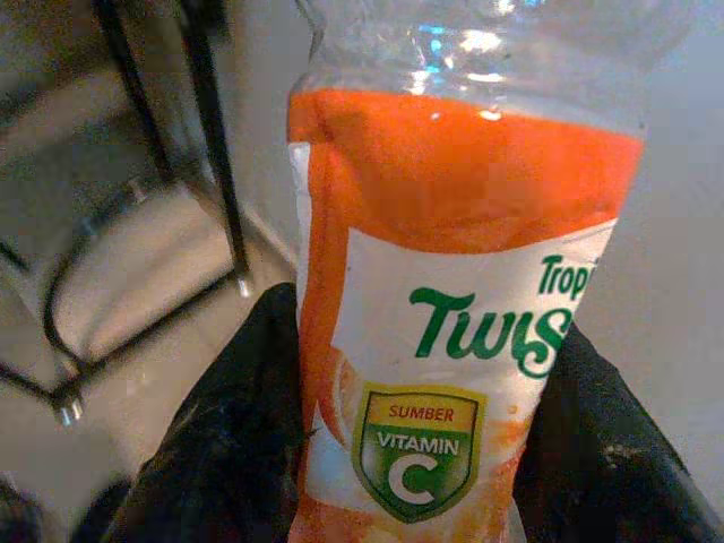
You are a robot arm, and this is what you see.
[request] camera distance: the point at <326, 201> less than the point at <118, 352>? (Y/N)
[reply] Y.
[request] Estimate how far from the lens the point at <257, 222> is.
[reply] 80.6 centimeters.
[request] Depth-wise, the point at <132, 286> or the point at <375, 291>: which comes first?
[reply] The point at <375, 291>.
